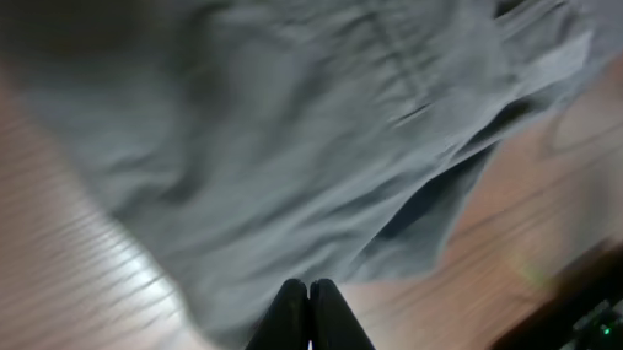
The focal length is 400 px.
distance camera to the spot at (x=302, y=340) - 6.7 centimeters
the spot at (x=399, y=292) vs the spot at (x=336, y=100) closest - The spot at (x=336, y=100)
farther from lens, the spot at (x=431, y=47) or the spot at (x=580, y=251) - The spot at (x=580, y=251)
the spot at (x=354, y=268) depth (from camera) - 22.0 centimeters
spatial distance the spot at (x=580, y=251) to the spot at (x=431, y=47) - 27.5 centimeters
